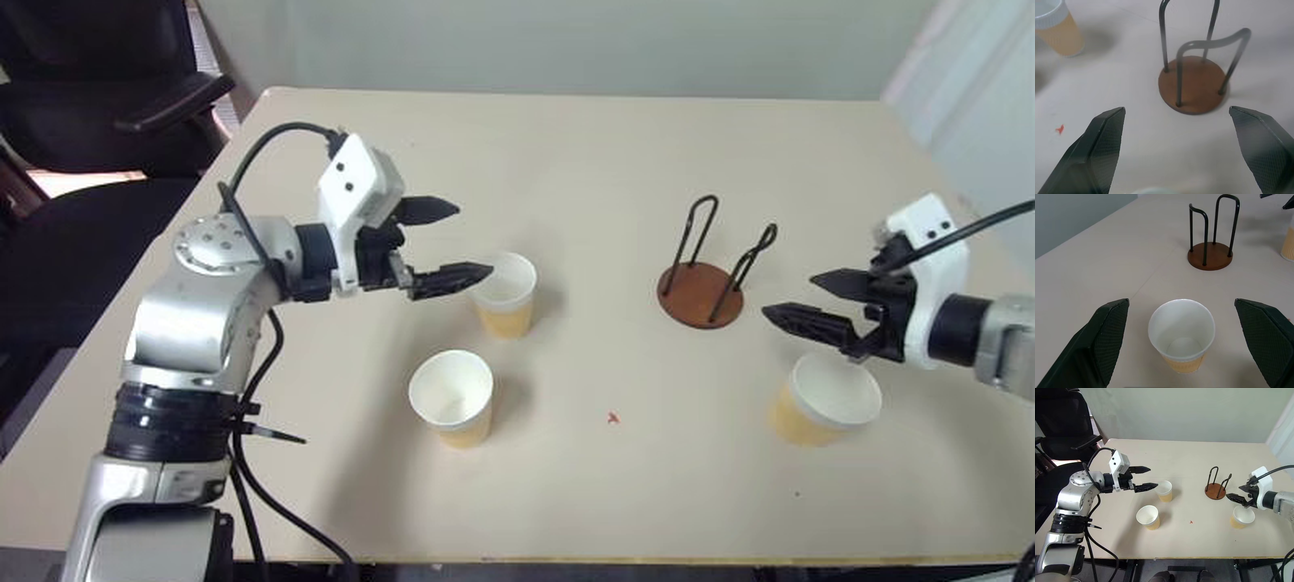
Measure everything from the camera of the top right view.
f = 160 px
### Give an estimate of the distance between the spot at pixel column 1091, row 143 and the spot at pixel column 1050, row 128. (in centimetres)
21.5 centimetres.

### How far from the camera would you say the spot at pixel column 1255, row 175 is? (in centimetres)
7.6 centimetres.

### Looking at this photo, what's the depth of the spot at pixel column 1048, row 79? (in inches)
10.7 inches.

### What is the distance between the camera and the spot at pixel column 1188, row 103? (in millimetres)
227 millimetres.

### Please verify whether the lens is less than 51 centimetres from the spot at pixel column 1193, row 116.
Yep.

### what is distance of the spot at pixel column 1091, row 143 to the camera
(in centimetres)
6.1 centimetres.

